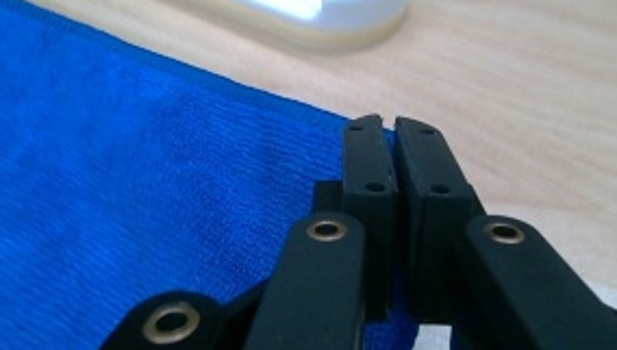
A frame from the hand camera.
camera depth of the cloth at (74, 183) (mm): 148
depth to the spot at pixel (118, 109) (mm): 168
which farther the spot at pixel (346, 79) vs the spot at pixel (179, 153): spot at pixel (346, 79)
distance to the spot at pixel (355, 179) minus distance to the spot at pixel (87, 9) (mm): -134
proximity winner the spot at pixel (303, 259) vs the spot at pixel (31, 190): spot at pixel (303, 259)
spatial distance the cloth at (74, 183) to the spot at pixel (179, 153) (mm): 32
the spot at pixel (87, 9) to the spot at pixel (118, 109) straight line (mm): 77
